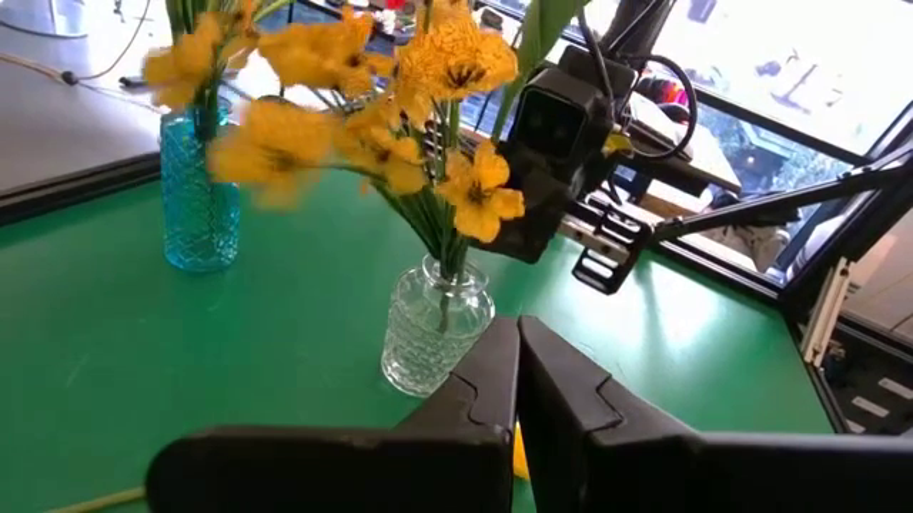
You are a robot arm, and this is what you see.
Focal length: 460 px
Query: Would the gripper still be short of the blue vase at pixel 200,200 after advancing 100 millimetres in the direction it points? Yes or no?
Result: yes
Query: Which way is the blue vase at pixel 200,200 from the fingertips, left or right, and how far in mm? No need to be exact.
Result: left: 206 millimetres
